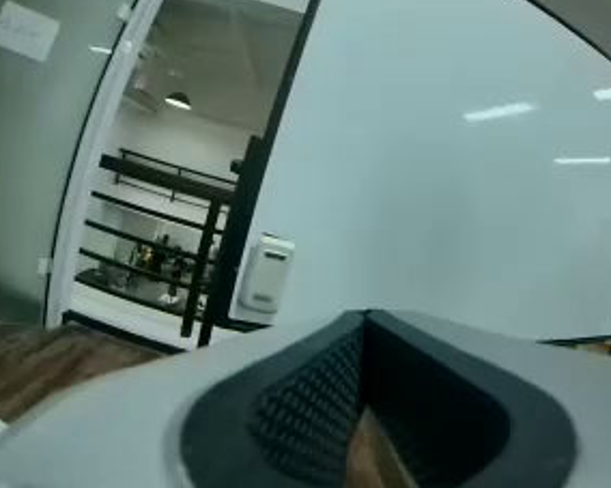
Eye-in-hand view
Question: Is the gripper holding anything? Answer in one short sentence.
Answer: No, nothing can be seen held in the gripper.

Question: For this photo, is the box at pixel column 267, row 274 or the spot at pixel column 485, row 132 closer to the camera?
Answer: the box at pixel column 267, row 274

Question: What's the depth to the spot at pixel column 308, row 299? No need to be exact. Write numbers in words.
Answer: sixty-one centimetres

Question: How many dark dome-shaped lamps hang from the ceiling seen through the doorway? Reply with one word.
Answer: One

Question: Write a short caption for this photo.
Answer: Robot gripper facing an office whiteboard and doorway

